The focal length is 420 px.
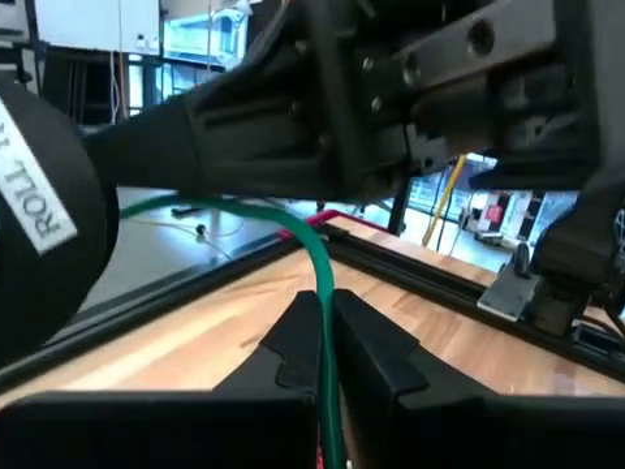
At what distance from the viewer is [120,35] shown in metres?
3.94

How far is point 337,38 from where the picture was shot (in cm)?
10.5

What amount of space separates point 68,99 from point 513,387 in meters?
4.61

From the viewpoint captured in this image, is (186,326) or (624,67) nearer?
(624,67)

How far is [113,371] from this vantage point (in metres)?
0.39

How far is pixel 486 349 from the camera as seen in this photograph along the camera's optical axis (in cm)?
52.2

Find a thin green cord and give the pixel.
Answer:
(302, 235)

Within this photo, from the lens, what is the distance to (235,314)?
0.51 m

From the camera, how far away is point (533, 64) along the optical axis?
81 millimetres

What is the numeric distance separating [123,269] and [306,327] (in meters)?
2.26

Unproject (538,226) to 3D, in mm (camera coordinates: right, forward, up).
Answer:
(1529, 2988, 56)

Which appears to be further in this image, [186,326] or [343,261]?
[343,261]

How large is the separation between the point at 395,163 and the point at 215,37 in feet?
14.13

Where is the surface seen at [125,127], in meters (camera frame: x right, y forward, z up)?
(-0.051, 0.111, 0.029)

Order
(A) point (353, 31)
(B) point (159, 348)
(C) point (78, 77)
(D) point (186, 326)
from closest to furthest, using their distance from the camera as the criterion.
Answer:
(A) point (353, 31) < (B) point (159, 348) < (D) point (186, 326) < (C) point (78, 77)

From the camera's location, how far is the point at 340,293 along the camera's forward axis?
0.10m

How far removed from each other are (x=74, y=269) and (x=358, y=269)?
597 mm

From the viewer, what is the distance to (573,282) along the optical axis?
50.8 cm
